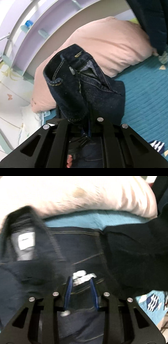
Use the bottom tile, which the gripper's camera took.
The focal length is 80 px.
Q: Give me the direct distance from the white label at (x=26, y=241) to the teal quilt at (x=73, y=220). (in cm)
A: About 16.1 centimeters apart.
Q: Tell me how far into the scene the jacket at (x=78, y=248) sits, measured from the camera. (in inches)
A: About 7.8 inches.
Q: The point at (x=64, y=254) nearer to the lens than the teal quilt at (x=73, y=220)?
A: Yep.
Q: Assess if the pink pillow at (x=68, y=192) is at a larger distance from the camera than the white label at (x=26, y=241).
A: Nope.
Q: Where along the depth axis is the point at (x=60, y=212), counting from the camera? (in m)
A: It's about 0.205 meters away.
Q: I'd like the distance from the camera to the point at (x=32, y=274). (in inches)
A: Estimated at 6.2 inches.
